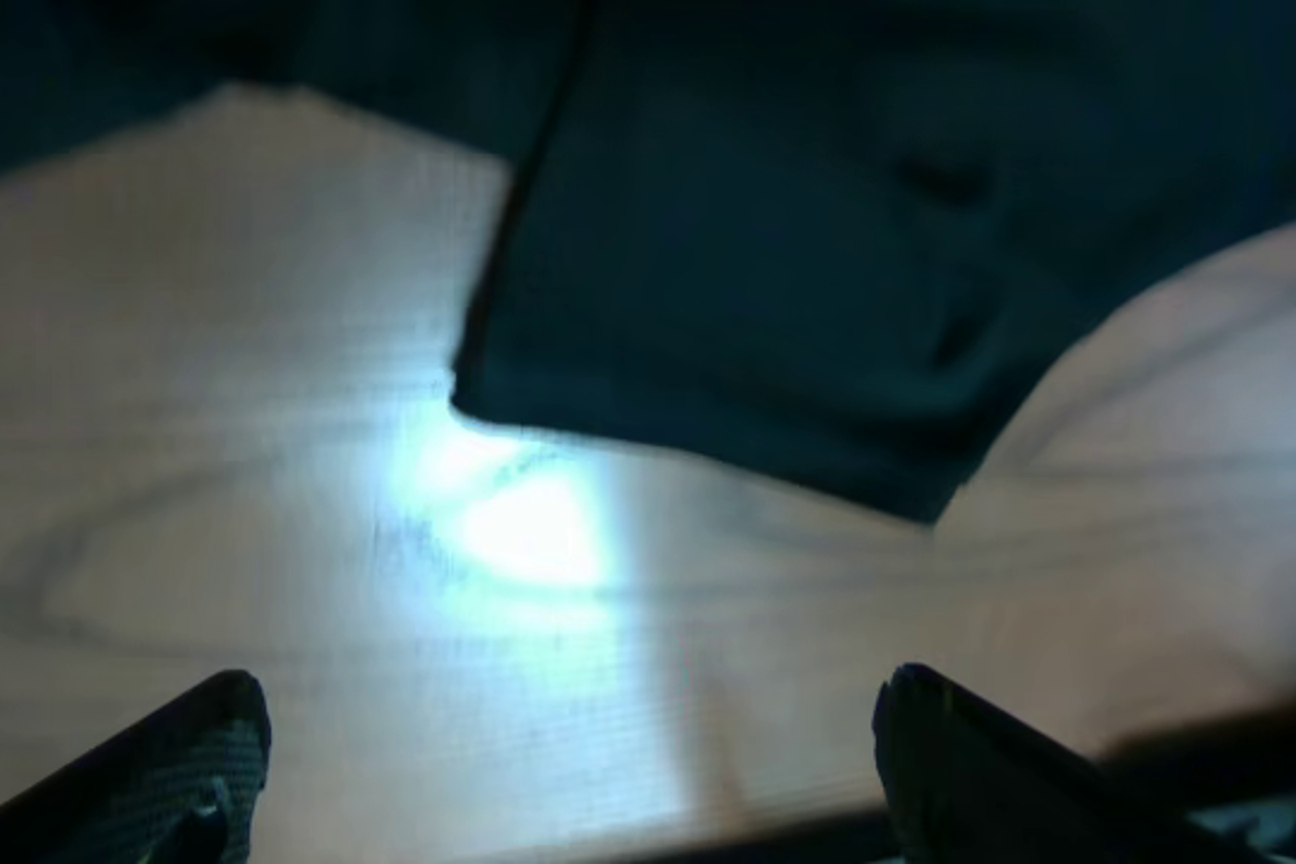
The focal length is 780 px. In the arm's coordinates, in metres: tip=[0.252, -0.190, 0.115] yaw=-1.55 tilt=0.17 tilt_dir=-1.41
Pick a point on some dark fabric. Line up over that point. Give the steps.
Dark fabric: pixel (860, 193)
Going straight down, the gripper lands at: (493, 364)
Offset right in the picture ≈ 0.096 m
Offset up in the picture ≈ 0.043 m
Picture right, in the arm's axes = (cos(yaw), sin(yaw)) = (cos(-1.55), sin(-1.55)) = (0.021, -1.000)
Picture up, in the arm's axes = (-sin(yaw), cos(yaw)) = (1.000, 0.021)
Move = offset right × picture right + offset up × picture up = 0.096 × (0.021, -1.000) + 0.043 × (1.000, 0.021) = (0.045, -0.095) m
Target = tip + move = (0.252, -0.190) + (0.045, -0.095) = (0.297, -0.285) m
Length of the move = √(0.045² + (-0.095)²) = 0.105 m
Lined up before moving (within 0.02 m)? 0.105 ≥ 0.02, so no
